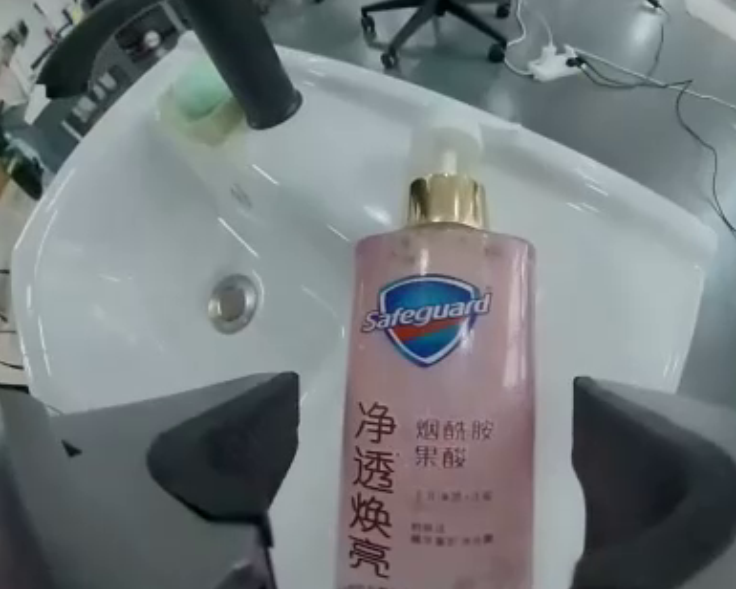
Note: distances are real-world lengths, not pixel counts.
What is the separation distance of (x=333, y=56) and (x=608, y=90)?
3.771ft

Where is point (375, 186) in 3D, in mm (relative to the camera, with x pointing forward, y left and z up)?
(176, -3, 68)

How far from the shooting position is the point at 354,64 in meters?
0.954

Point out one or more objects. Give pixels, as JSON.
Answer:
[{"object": "bottle", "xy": [429, 316]}]

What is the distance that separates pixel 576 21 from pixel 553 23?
15.6cm

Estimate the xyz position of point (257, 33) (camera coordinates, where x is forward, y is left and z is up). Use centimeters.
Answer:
(14.0, 8.1, 16.1)

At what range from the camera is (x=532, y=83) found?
2.400 ft

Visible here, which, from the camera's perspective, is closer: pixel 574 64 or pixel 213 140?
pixel 213 140

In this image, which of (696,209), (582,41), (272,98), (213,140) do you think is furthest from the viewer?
(582,41)

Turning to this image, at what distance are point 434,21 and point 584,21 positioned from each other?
2.565ft

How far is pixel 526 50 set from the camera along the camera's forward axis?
77.2 centimetres

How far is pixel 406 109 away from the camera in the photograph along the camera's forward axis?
178 mm

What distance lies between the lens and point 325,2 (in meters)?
1.186

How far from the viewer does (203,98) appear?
0.227m

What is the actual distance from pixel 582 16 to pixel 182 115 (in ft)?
5.888

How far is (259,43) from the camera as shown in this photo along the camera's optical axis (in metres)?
0.145

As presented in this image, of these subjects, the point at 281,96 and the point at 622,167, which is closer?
the point at 281,96

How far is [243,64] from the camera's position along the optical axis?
15.2 centimetres
